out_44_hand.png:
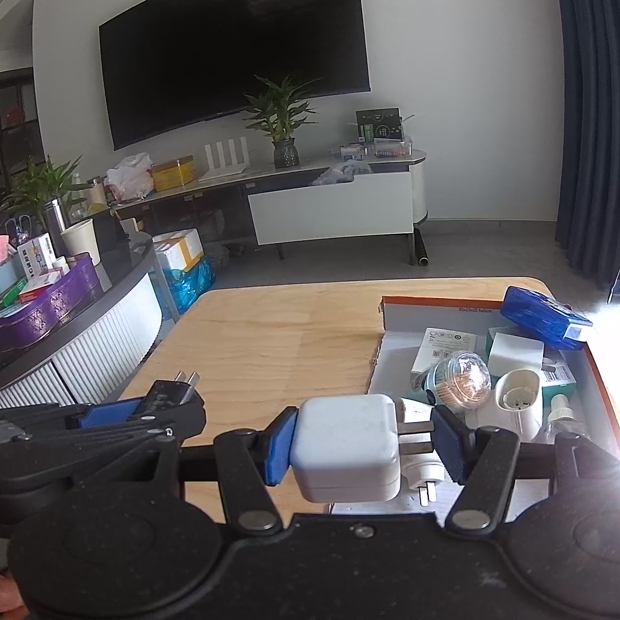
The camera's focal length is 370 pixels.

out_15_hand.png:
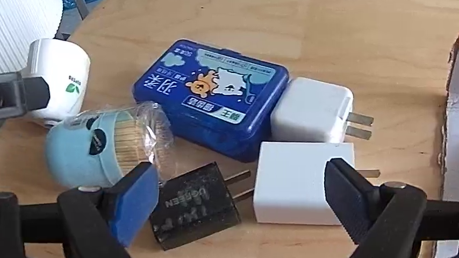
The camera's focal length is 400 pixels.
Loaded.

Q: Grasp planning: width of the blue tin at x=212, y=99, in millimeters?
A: about 61 mm
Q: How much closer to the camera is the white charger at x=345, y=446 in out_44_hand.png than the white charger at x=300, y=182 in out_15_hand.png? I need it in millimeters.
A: 78 mm
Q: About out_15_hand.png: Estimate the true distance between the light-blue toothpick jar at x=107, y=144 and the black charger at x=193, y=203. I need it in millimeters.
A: about 53 mm
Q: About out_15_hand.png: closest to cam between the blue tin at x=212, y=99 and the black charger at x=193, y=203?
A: the black charger
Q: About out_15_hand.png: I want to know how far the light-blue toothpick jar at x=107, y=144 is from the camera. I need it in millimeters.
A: about 195 mm
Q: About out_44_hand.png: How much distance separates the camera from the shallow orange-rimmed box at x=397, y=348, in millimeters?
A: about 406 mm
